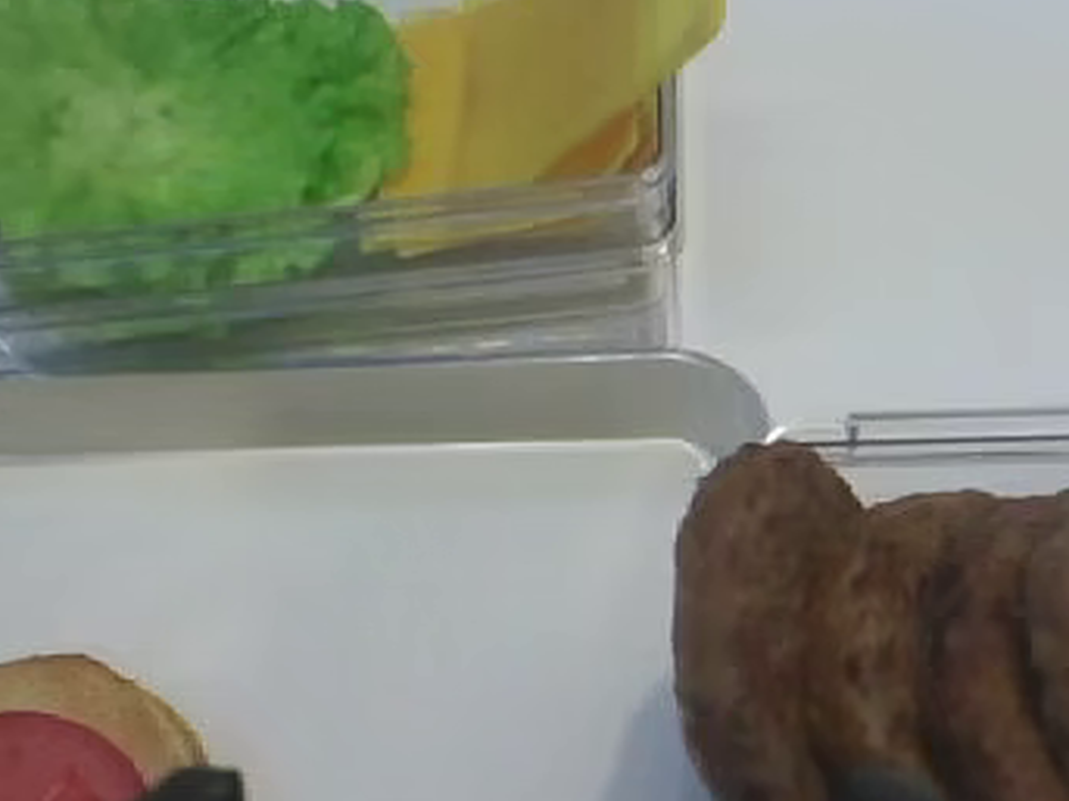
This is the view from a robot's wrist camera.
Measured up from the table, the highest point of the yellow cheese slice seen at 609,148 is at 6 centimetres.
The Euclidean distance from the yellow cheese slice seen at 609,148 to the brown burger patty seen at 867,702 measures 16 centimetres.
